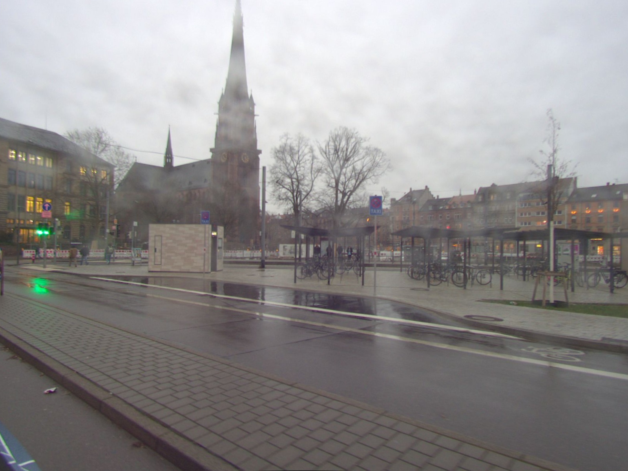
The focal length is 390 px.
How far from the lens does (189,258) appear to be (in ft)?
74.2

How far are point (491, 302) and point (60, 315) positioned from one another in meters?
12.1

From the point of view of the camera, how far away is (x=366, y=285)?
703 inches

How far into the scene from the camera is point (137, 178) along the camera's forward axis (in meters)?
65.8

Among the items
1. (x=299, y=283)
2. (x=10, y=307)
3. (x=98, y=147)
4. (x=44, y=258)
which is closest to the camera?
(x=10, y=307)

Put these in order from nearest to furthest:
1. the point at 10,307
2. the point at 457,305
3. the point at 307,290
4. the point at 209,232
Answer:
the point at 10,307 < the point at 457,305 < the point at 307,290 < the point at 209,232

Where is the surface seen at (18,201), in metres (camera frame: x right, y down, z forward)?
(-53.51, -5.95, 69.60)

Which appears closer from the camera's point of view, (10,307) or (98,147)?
(10,307)

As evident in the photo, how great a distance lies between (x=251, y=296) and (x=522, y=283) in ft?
45.6

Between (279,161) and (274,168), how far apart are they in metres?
2.69

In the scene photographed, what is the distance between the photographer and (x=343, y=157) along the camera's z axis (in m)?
61.4

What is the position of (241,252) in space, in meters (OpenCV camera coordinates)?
(-11.57, 2.54, 61.67)

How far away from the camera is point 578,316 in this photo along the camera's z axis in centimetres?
953

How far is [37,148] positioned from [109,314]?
168ft

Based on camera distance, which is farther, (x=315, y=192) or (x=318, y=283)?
(x=315, y=192)

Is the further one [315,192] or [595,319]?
[315,192]

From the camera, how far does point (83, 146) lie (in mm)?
61861

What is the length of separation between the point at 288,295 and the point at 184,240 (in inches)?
475

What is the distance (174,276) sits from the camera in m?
22.7

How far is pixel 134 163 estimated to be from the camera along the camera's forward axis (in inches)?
2626

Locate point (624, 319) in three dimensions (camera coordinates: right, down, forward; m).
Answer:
(7.05, 1.86, 9.08)

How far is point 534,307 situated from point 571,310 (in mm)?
897

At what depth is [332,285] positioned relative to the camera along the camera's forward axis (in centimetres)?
1727
